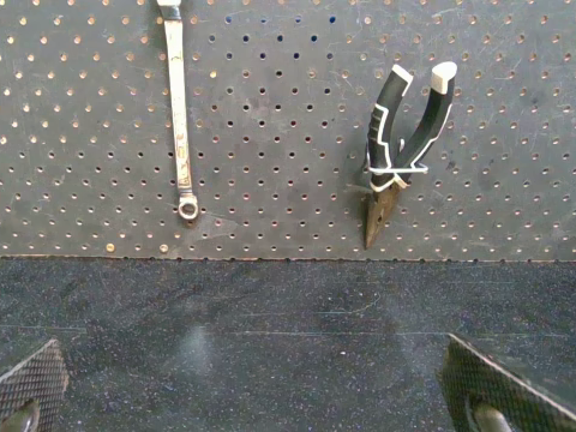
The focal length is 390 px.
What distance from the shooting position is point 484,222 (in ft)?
1.240

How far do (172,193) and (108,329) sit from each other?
0.414 ft

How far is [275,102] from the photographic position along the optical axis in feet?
1.036

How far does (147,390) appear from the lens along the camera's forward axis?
24.6cm

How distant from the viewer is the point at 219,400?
24.5cm

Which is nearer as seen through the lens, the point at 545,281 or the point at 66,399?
the point at 66,399

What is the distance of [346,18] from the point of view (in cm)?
29.4

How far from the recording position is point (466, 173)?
1.167ft

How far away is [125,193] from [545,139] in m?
0.362

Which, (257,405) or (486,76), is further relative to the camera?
(486,76)

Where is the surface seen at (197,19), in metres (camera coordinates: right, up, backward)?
(-0.068, 0.147, -0.285)

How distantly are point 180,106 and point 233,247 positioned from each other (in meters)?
0.139

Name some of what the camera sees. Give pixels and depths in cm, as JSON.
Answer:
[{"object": "long silver wrench", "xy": [178, 108], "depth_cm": 30.5}, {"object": "pegboard", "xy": [10, 132], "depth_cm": 30.6}]

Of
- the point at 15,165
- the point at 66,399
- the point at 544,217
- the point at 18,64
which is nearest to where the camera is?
the point at 66,399

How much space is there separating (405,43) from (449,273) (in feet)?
0.675

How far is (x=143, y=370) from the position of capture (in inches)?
10.21

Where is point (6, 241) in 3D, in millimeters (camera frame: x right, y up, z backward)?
(-274, -25, -348)

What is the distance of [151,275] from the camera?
0.347 m
